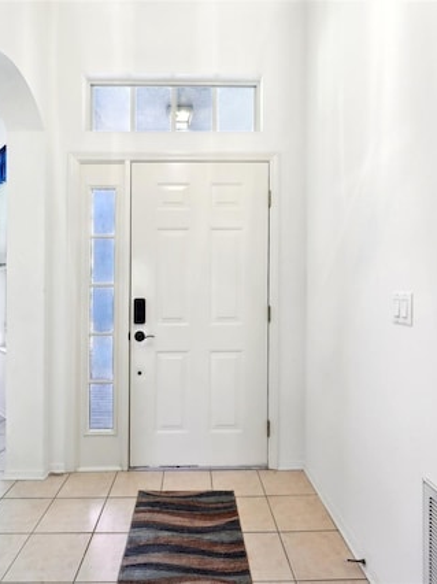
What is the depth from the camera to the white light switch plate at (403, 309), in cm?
146.6
